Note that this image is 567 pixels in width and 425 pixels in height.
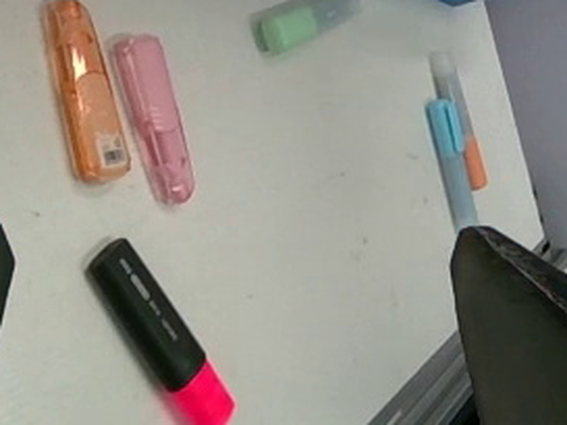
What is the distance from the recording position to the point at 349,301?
535mm

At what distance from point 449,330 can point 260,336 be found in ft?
0.761

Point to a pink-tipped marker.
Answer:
[160, 338]

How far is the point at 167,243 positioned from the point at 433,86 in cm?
34.2

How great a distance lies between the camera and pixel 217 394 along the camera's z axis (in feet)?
1.318

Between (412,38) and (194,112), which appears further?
(412,38)

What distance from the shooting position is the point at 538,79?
0.866 meters

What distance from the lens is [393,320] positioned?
0.575 meters

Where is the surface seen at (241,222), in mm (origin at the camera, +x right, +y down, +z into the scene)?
(-23, 5, 457)

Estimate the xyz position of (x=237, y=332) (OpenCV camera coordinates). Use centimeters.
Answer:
(-2.5, 6.4, 44.3)

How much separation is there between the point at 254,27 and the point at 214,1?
36mm

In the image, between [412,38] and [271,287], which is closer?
[271,287]

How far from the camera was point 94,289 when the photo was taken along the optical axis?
14.49 inches

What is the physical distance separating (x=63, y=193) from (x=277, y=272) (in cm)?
15.6

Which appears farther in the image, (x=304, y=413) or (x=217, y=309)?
(x=304, y=413)

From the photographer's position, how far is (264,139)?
1.581ft

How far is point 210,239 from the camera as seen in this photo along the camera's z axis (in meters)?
0.434

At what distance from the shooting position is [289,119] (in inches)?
19.85
